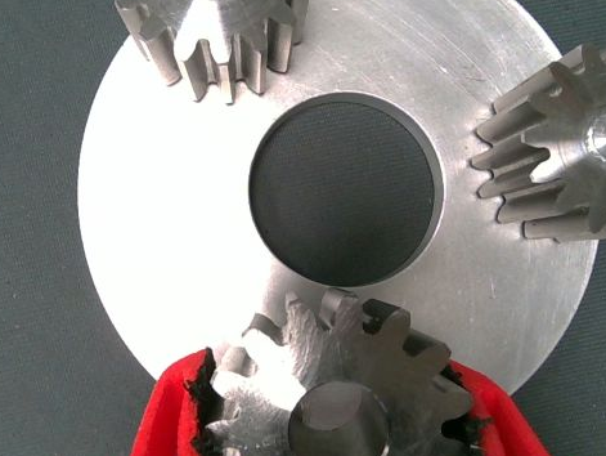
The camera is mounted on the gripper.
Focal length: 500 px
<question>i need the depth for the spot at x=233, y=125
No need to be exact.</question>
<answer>5 inches</answer>
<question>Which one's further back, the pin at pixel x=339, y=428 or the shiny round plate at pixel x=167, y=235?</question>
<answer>the shiny round plate</answer>
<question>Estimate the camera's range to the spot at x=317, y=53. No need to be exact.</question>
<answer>5 inches</answer>
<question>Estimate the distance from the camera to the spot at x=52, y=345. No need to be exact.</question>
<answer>5 inches</answer>
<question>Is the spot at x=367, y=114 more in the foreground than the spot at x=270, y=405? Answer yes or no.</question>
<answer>no</answer>
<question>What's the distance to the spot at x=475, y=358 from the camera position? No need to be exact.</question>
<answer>5 inches</answer>
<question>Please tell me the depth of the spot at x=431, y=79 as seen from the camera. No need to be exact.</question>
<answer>5 inches</answer>
